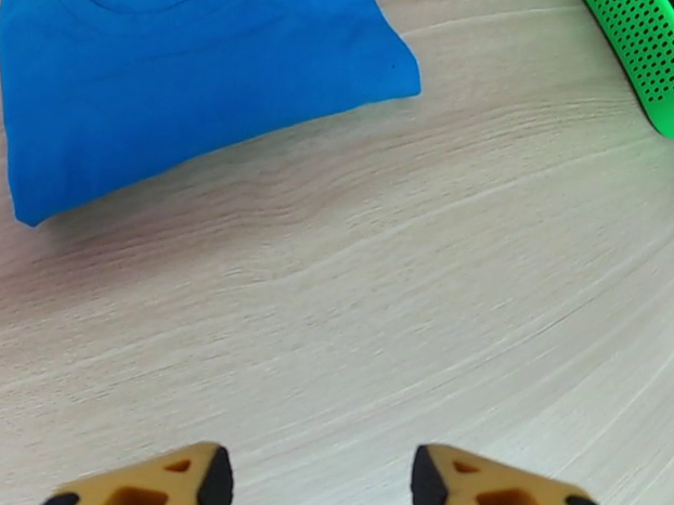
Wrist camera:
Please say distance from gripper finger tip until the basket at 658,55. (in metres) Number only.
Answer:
0.371
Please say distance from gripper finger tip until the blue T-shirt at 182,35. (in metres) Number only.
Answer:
0.228
